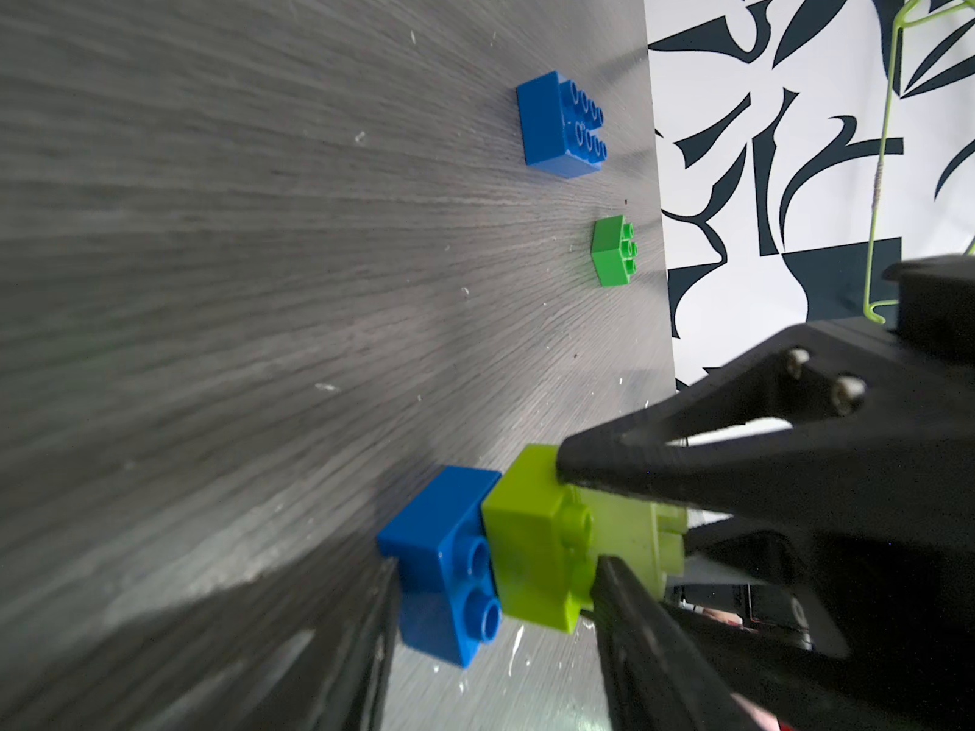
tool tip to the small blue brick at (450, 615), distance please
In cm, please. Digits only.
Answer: 1.1
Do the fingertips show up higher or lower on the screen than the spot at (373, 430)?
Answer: lower
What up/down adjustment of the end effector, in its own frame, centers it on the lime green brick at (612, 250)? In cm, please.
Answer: up 2.5
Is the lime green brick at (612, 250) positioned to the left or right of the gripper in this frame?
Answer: right
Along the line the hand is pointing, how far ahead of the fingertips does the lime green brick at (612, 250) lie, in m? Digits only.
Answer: 0.195
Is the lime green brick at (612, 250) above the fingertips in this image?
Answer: yes
